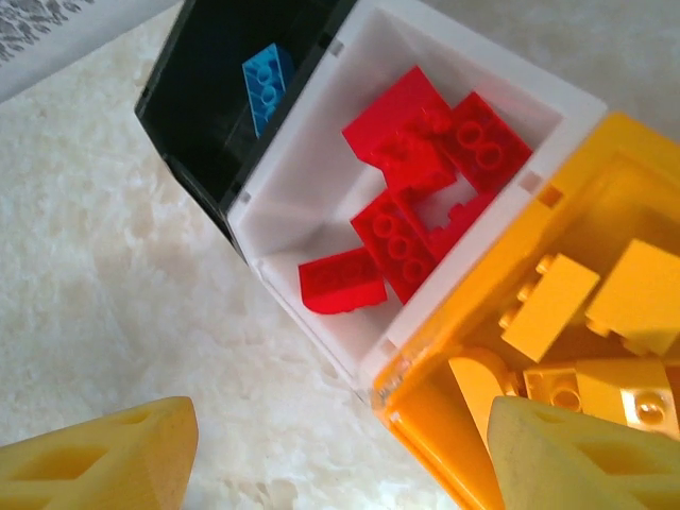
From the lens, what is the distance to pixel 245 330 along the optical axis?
0.333 meters

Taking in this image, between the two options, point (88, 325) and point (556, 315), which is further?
point (88, 325)

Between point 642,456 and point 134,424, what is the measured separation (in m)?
0.088

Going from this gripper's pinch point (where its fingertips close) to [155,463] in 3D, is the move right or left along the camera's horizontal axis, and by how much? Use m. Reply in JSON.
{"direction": "left", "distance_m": 0.034}

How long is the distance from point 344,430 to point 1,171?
0.609m

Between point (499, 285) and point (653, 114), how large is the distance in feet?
0.396

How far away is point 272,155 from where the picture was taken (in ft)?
0.719

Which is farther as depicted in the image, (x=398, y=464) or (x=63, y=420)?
(x=63, y=420)

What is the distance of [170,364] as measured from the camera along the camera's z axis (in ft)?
1.247

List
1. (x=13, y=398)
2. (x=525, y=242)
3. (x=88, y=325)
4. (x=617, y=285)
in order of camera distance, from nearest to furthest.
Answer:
(x=525, y=242) → (x=617, y=285) → (x=88, y=325) → (x=13, y=398)

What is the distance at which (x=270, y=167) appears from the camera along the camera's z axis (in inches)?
8.64

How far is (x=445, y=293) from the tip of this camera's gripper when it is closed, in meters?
0.090

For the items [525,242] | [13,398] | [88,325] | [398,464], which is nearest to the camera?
[525,242]

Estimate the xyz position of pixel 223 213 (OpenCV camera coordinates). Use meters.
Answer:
(-0.066, -0.026, 0.237)

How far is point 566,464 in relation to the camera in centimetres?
6.4

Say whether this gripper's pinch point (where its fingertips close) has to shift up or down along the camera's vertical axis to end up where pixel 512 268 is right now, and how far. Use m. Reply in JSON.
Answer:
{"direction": "up", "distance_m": 0.032}

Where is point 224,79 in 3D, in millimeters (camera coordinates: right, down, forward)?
(-84, -131, 303)

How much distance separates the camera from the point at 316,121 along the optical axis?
0.215m

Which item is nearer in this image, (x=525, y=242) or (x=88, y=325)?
(x=525, y=242)

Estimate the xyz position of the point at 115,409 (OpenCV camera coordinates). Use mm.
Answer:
(-230, 154, 424)

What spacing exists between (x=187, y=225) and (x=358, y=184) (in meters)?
0.176

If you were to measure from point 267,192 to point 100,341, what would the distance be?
0.328 metres

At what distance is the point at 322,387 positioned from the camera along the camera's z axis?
0.295 m

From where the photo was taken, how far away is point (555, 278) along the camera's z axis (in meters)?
0.188

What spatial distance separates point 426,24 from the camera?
0.178 meters

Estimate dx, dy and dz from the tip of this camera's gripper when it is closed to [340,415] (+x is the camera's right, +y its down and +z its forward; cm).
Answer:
(0.0, 7.2, 19.3)

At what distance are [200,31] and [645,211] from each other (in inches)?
10.84
